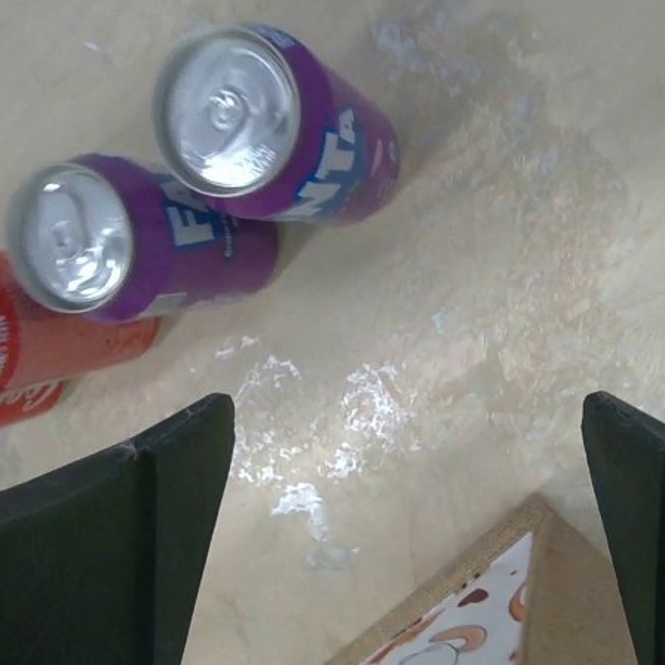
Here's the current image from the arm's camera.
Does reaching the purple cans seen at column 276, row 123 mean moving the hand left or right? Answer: Left.
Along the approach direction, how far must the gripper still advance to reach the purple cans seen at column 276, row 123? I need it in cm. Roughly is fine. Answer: About 9 centimetres.
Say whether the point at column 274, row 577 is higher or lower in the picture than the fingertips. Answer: Lower.
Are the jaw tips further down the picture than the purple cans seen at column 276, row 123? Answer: Yes.
